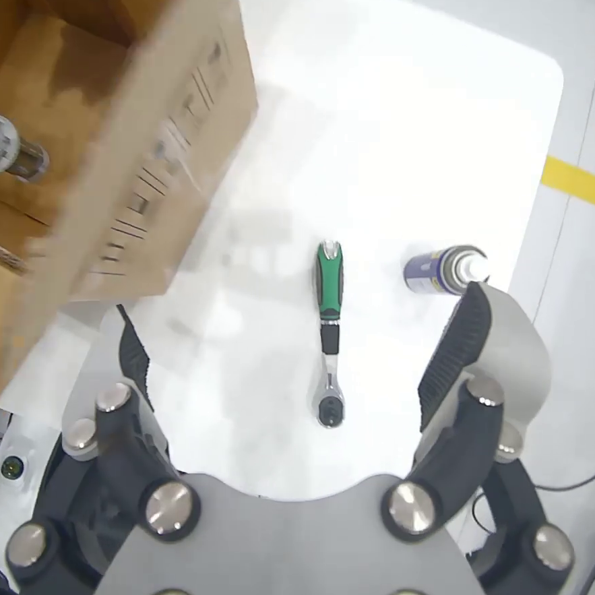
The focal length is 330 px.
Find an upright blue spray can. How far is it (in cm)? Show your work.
Location: (440, 270)
Edges: (440, 250), (452, 295)
Span in pixels = sqrt((452 - 440)^2 + (295 - 250)^2) = 47 px
Actual span ≈ 4.1 cm
Distance from the camera = focal length * actual span / span in pixels = 330 * 4.1 / 47 = 28.8 cm
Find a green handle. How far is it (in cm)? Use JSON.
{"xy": [330, 282], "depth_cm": 34.1}
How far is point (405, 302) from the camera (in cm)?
36.6
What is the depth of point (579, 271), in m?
1.016
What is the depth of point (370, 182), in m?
0.369
